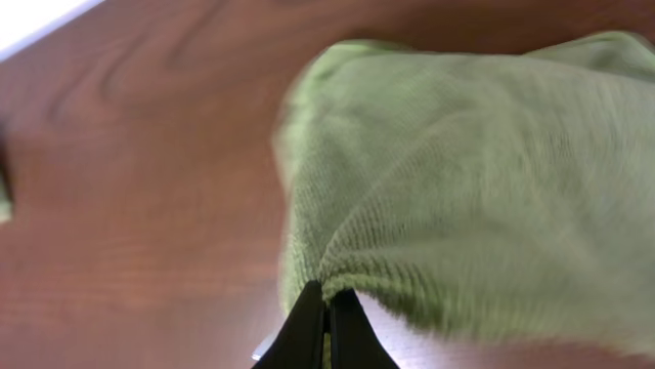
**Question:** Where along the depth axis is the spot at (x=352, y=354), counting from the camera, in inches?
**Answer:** About 2.2 in

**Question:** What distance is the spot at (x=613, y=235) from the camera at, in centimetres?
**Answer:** About 20.6 cm

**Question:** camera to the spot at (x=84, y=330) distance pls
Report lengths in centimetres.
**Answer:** About 39.0 cm

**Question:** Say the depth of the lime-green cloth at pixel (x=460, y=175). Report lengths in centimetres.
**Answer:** About 22.7 cm

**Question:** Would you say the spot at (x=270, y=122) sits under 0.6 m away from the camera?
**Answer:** Yes

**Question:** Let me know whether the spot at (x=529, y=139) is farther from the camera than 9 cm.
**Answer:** Yes

